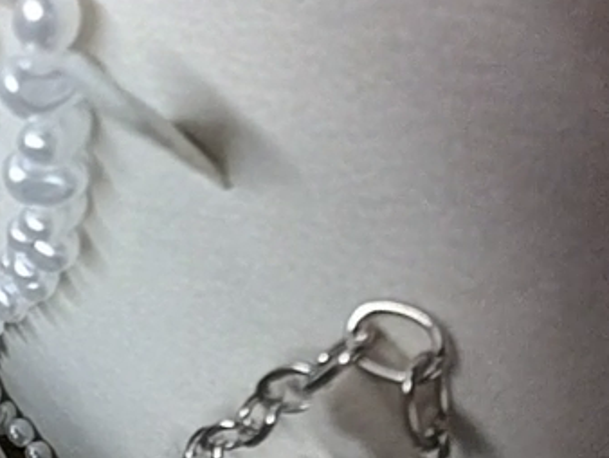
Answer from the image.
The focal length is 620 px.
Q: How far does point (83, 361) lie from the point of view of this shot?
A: approx. 7.7 cm
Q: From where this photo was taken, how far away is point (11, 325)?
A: approx. 8.3 cm
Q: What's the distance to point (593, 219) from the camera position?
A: approx. 3.8 cm
